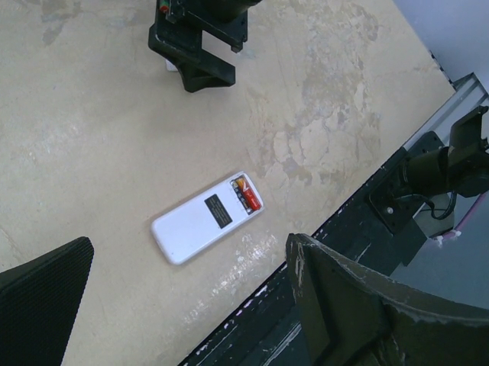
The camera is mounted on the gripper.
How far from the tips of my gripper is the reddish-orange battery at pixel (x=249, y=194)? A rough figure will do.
25 centimeters
